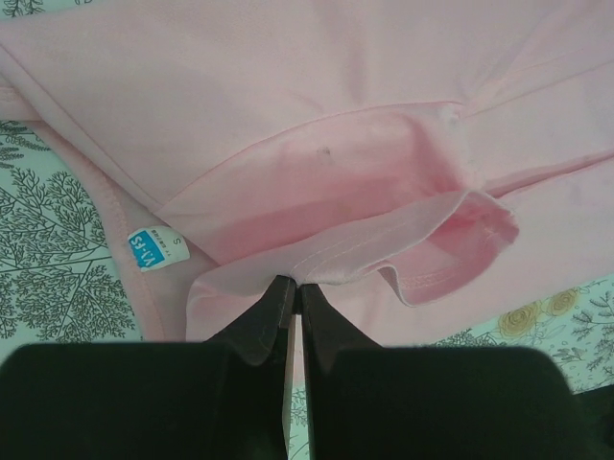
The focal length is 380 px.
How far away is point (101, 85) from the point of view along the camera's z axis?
0.165m

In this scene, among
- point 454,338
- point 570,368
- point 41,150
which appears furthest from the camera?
point 570,368

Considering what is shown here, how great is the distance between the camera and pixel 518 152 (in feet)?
0.799

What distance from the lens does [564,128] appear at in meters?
0.245

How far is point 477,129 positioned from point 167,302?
215mm

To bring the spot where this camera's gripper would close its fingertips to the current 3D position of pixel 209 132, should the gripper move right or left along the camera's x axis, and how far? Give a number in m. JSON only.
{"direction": "left", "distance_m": 0.044}

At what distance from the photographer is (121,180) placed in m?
0.174

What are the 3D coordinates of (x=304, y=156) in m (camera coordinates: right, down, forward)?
(0.003, -0.042, 0.208)

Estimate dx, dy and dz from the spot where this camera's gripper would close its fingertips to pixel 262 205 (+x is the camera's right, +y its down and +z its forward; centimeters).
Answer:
(-1.9, -3.3, 5.4)

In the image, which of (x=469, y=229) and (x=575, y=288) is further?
(x=575, y=288)

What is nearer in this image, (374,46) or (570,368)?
(374,46)

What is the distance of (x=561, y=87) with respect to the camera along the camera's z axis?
0.761 ft

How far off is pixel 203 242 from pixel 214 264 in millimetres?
21

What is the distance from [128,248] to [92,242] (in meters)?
0.019

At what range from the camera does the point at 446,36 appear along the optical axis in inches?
8.06

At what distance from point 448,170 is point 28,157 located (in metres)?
0.221

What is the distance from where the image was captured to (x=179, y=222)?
193mm

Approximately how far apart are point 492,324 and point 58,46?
1.072 feet

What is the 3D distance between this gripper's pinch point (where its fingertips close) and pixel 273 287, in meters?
0.029

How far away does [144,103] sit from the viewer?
0.578ft

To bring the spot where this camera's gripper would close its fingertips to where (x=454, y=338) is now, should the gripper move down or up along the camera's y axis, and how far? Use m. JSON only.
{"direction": "down", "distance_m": 0.064}

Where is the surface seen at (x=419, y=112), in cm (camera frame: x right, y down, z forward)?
(6.8, -6.8, 21.0)

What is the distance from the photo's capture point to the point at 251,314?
0.318 feet

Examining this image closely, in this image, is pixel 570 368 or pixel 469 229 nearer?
pixel 469 229

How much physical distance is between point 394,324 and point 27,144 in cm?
23.7

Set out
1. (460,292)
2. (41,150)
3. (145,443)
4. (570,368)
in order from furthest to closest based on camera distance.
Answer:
(570,368)
(460,292)
(41,150)
(145,443)

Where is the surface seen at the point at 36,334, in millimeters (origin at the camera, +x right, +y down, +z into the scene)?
(-148, 57, 209)
